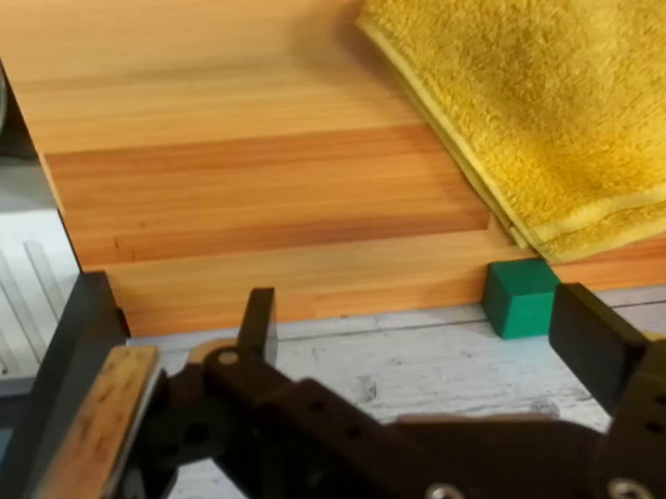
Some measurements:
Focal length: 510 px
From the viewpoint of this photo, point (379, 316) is 278 millimeters away.
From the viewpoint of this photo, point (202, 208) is 234 millimeters away.
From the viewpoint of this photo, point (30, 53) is 191 millimeters away.
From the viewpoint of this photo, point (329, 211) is 242 millimeters away.
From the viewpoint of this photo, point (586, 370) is 142 millimeters away.
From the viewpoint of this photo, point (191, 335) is 273 millimeters away.
